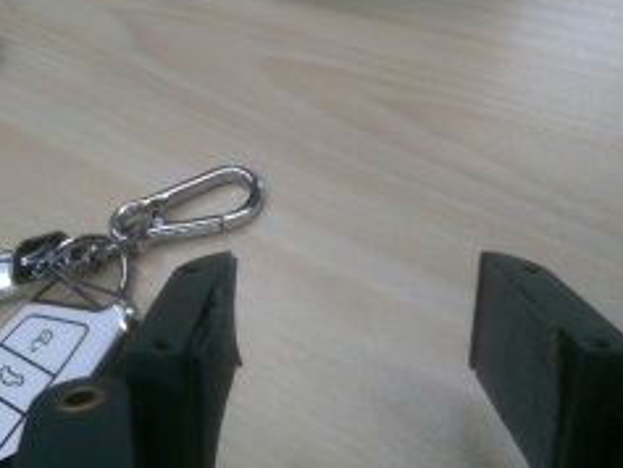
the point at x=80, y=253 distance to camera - 0.16 meters
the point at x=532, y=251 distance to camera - 0.14 meters
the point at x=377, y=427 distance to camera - 0.13 meters
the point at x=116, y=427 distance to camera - 0.06 meters
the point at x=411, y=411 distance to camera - 0.13 meters
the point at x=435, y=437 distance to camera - 0.12 meters
